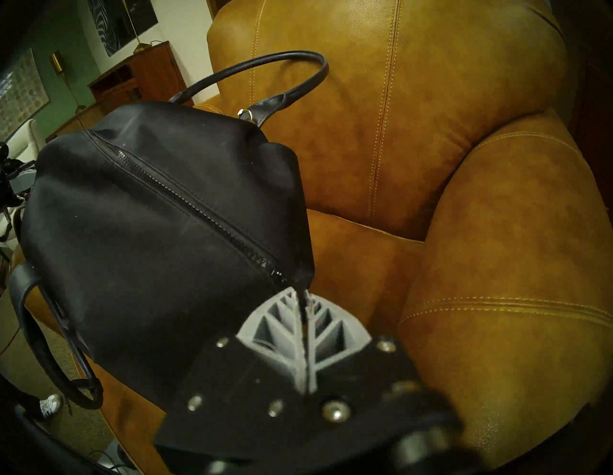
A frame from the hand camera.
<question>I need to know: is the point at 494,74 nearer the camera than the point at 152,58 is? (Y/N)</question>
<answer>Y</answer>
<question>Guess how far the point at 368,46 is from the lens. I need it in cm. Tell me briefly.</question>
<answer>It's roughly 32.0 cm from the lens.</answer>
<question>Tell me the distance from the viewpoint to the point at 523,176. I need it in cm. Tell me briefly.</question>
<answer>About 22.8 cm from the camera.</answer>
<question>need distance the point at 152,58 to the point at 368,46
I need it in cm. Tell me briefly.</question>
<answer>It's about 245.1 cm.</answer>
<question>Does the camera see the point at 375,79 at a greater distance than the point at 273,413? (Y/N)</question>
<answer>Y</answer>
<question>Report the depth value at the point at 106,47. I need it in cm. Tell me briefly.</question>
<answer>Around 228.3 cm.</answer>
